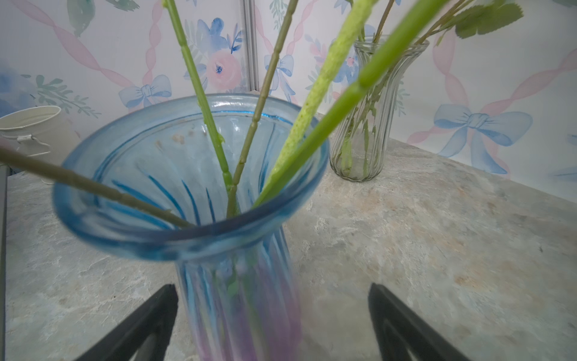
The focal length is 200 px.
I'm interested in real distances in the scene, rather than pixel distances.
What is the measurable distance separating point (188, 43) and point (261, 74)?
0.275 meters

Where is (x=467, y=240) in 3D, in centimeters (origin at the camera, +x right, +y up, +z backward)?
(28.8, -8.4, -30.2)

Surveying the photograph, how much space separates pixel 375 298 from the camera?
92 millimetres

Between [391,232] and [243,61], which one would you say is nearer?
[391,232]

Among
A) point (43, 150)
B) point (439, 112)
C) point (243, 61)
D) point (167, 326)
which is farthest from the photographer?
point (243, 61)

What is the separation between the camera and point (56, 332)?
0.226 metres

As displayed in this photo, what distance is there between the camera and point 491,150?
424 millimetres

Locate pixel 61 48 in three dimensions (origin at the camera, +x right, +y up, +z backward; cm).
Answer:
(-47.7, 27.4, -44.9)

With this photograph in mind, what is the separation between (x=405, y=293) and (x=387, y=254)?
49mm

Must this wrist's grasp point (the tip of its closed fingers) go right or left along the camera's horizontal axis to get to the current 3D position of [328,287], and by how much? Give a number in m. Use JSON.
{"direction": "right", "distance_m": 0.067}

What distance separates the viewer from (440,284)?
256 millimetres

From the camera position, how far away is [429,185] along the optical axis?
1.290ft

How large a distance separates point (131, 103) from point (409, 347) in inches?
29.30

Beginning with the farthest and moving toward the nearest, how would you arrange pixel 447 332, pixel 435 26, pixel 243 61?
pixel 243 61
pixel 435 26
pixel 447 332

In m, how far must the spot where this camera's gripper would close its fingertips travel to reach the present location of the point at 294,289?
0.180

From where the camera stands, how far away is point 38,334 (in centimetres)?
22.4

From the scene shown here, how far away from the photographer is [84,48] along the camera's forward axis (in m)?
0.473

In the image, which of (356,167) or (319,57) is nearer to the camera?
(356,167)

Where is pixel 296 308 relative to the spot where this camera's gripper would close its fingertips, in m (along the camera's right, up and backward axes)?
(0.024, -0.091, -0.144)

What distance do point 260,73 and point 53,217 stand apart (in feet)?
2.364

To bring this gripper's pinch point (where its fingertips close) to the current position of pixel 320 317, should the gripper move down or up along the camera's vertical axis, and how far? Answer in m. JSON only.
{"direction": "down", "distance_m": 0.096}

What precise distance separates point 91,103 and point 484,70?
0.892 meters

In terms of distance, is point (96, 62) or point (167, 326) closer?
point (167, 326)

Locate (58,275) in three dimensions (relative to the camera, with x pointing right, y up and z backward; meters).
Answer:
(-0.296, -0.120, -0.274)

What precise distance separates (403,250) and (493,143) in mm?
338

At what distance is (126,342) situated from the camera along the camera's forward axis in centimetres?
6.1

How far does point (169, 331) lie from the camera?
0.246ft
